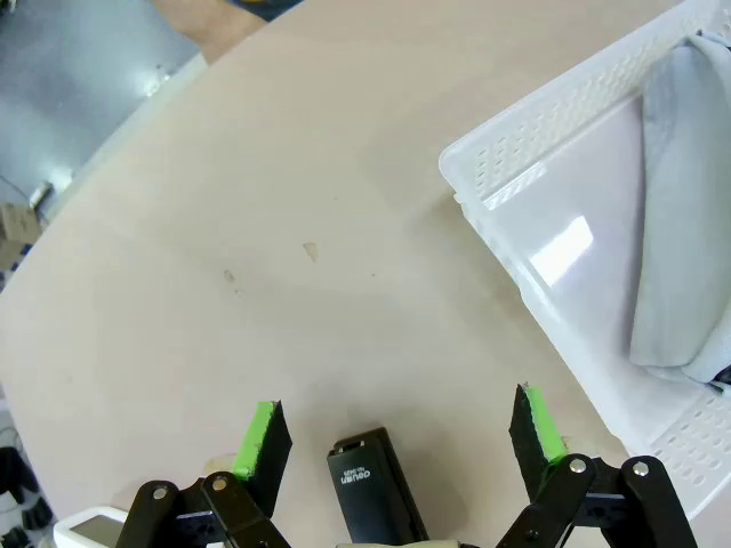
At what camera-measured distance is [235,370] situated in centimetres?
25.9

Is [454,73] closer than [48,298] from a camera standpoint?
Yes

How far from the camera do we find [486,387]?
0.233 meters

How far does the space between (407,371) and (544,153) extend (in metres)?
0.160

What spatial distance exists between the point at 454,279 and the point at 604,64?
0.155 m

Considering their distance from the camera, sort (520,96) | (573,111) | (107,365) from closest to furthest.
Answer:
(573,111)
(520,96)
(107,365)

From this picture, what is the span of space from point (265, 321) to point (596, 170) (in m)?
0.235

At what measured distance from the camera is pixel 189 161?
0.922ft

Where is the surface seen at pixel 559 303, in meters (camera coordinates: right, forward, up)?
(0.110, 0.228, -0.005)

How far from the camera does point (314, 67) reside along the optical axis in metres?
0.271

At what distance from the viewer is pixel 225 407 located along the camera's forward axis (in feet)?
0.848

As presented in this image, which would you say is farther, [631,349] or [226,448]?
[226,448]

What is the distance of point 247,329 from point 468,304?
142 millimetres

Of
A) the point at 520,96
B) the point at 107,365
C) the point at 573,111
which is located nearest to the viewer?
the point at 573,111

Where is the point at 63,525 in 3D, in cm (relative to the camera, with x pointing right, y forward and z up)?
(-24.8, 22.4, -18.4)

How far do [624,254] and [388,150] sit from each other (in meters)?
0.164

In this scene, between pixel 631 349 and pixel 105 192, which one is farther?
pixel 105 192

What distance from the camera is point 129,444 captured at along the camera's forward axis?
0.884ft

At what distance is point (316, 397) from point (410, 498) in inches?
3.30

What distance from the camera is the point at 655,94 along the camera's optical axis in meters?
0.222

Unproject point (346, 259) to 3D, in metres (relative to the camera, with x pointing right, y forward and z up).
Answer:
(-0.017, 0.254, 0.022)

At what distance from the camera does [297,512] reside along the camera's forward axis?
9.62 inches

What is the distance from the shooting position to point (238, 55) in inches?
11.22
